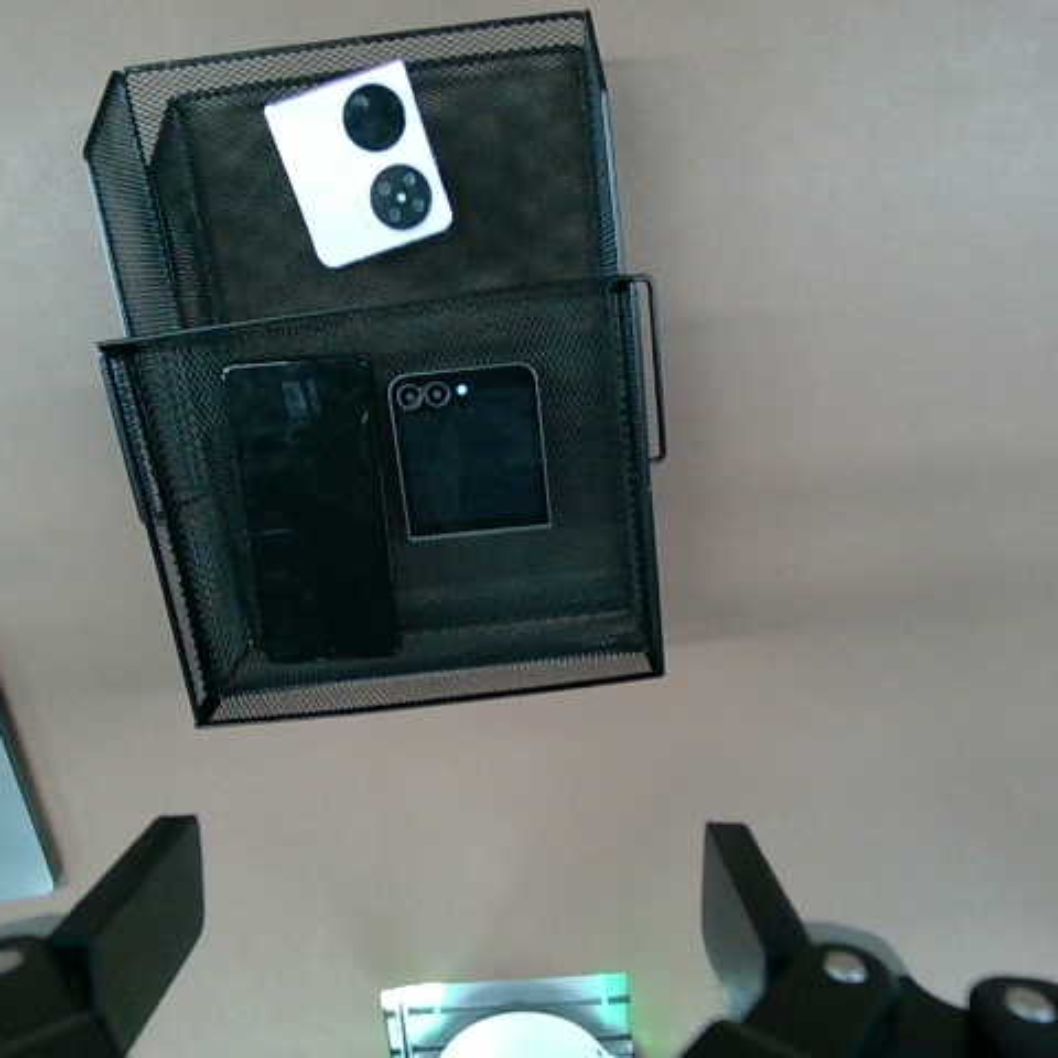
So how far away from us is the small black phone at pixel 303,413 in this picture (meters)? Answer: 0.414 meters.
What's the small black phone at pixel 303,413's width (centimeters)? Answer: 6.9 centimeters.
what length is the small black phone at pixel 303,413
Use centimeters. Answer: 15.6 centimeters.
